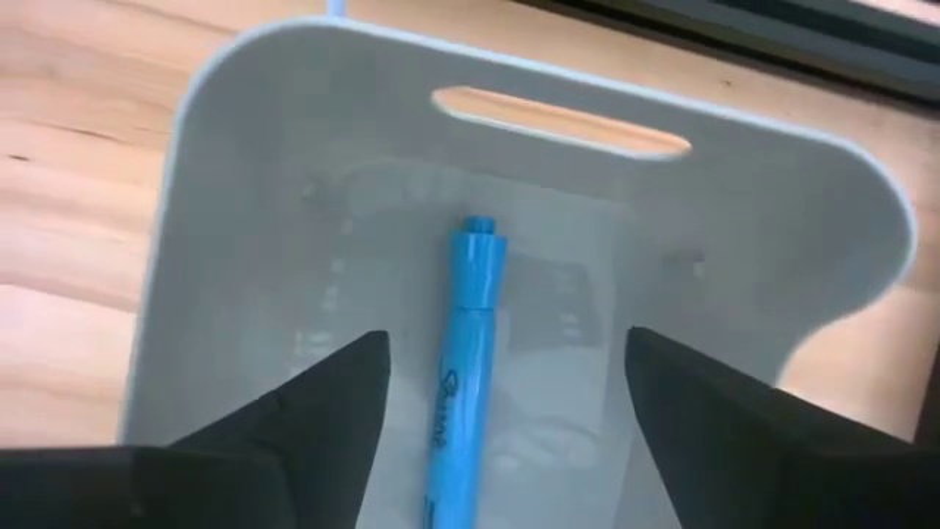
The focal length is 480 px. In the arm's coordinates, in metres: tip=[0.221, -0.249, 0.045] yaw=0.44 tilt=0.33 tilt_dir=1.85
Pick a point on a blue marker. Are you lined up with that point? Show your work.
Blue marker: at (469, 353)
Where the gripper would land: (493, 322)
Error right in the image: about -0.008 m
Error up in the image: about -0.010 m
Image right, in the arm's axes = (cos(yaw), sin(yaw)) = (cos(0.44), sin(0.44)) = (0.905, 0.426)
Image up, in the arm's axes = (-sin(yaw), cos(yaw)) = (-0.426, 0.905)
Move = error right * image right + error up * image up = -0.008 * (0.905, 0.426) + (-0.010) * (-0.426, 0.905) = (-0.003, -0.012) m
New position = tip + move = (0.221, -0.249) + (-0.003, -0.012) = (0.218, -0.261) m
Length of the move = sqrt((-0.003)^2 + (-0.012)^2) = 0.012 m
Lined up (within 0.02 m)? 0.012 < 0.02, so yes
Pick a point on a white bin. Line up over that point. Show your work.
White bin: at (294, 88)
Where the gripper would land: (493, 322)
Error right in the image: about -0.044 m
Error up in the image: about 0.053 m
Image right, in the arm's axes = (cos(yaw), sin(yaw)) = (cos(0.44), sin(0.44)) = (0.905, 0.426)
Image up, in the arm's axes = (-sin(yaw), cos(yaw)) = (-0.426, 0.905)
Move = error right * image right + error up * image up = -0.044 * (0.905, 0.426) + 0.053 * (-0.426, 0.905) = (-0.062, 0.029) m
New position = tip + move = (0.221, -0.249) + (-0.062, 0.029) = (0.159, -0.220) m
Length of the move = sqrt((-0.062)^2 + 0.029^2) = 0.068 m
Lined up before the move (within 0.02 m)? 0.068 >= 0.02, so no
